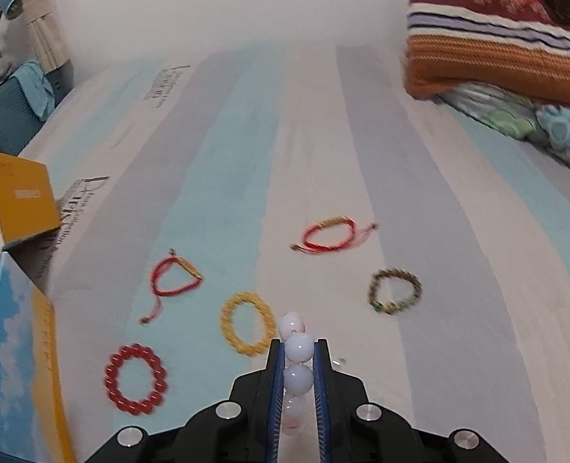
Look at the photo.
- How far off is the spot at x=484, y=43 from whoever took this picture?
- 55 cm
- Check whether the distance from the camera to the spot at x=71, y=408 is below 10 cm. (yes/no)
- no
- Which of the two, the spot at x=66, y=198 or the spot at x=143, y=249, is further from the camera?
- the spot at x=66, y=198
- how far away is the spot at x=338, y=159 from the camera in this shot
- 54 cm
